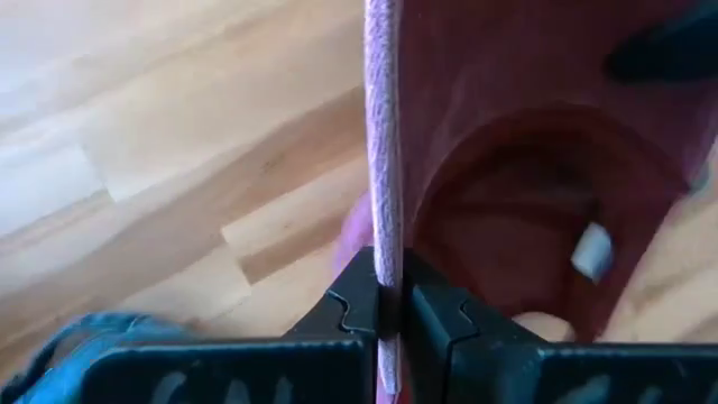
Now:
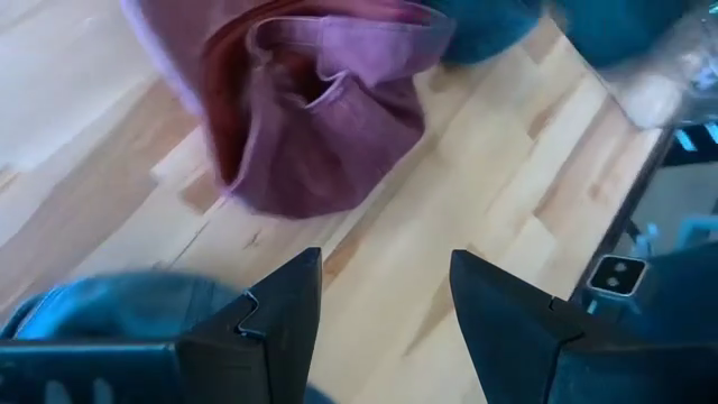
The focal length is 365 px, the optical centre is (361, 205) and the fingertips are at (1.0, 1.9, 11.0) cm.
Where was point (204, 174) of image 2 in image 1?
[268, 248]
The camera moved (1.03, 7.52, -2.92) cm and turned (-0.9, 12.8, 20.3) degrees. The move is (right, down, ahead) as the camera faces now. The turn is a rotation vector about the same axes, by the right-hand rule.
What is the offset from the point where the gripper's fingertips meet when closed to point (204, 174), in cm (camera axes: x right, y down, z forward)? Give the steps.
In image 1: (268, 248)
Lens distortion: small
Without the rotation = (268, 248) rotated by (0.9, -12.8, -20.3) degrees = (199, 293)
Disparity in y = 293 − 174 = 119 px
Pixels from centre = 293 − 205 = 88 px
Depth = (focal length × move down − pixels from centre × move ahead) / disparity = (365 × 7.52 − 88 × (-2.92)) / 119 = (2744.8 − (-256.96)) / 119 = 3001.76 / 119 = 25.2 cm
Right of the camera = (x − centre x) × depth / focal length = (204 − 361) × 25.2 / 365 = -10.8 cm
Down from the camera = (y − centre y) × depth / focal length = (174 − 205) × 25.2 / 365 = -2.1 cm
Offset = (right, down, depth) − fingertips = (-10.8, -2.1, 25.2) − (1.0, 1.9, 11.0) = (-11.8, -4.0, 14.2) cm
If I closed now, would that point be between the fingertips? no
